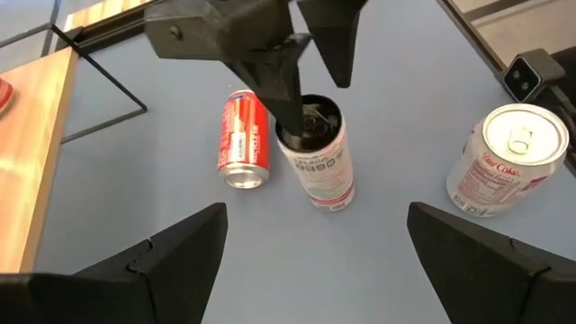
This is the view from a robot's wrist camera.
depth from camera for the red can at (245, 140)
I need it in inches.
About 13.8 in
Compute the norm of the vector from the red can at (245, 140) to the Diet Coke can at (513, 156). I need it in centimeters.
About 25.9 cm
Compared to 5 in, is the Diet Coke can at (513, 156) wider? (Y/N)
N
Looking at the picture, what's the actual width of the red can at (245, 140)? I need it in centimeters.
About 5.9 cm
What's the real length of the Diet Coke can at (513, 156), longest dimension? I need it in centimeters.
About 12.2 cm
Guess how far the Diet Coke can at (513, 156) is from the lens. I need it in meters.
About 0.213 m
